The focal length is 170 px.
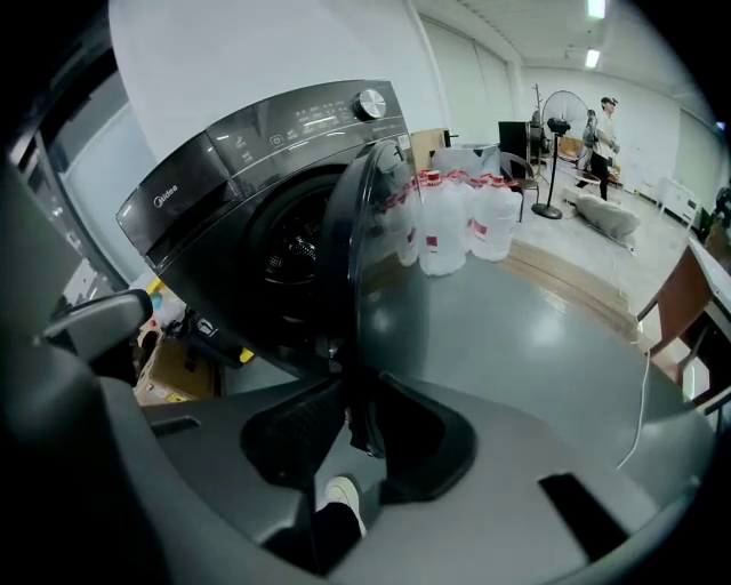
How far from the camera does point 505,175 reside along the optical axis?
4.340ft

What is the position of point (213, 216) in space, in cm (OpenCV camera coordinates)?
(-24.2, -11.9, 20.8)

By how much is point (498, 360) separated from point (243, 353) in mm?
1357

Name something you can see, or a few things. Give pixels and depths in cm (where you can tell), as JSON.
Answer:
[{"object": "door", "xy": [383, 264]}, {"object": "Midea washing machine", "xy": [227, 184], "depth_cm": 19.8}]

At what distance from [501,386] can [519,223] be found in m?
1.88

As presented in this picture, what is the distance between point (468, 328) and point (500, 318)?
0.17m

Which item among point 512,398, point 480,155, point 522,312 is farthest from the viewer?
point 480,155

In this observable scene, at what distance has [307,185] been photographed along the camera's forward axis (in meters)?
0.27

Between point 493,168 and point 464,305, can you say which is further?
point 493,168

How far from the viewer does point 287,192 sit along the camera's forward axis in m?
0.26

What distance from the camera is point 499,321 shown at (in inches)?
26.33

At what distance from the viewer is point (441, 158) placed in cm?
131.7

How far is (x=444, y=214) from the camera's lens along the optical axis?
2.357 ft

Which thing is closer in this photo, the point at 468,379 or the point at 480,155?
the point at 468,379

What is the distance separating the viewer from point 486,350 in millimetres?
611

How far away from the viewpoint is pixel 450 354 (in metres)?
0.65

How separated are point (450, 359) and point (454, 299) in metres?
0.32

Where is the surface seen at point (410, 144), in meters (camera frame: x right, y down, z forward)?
(0.110, -0.362, 0.343)
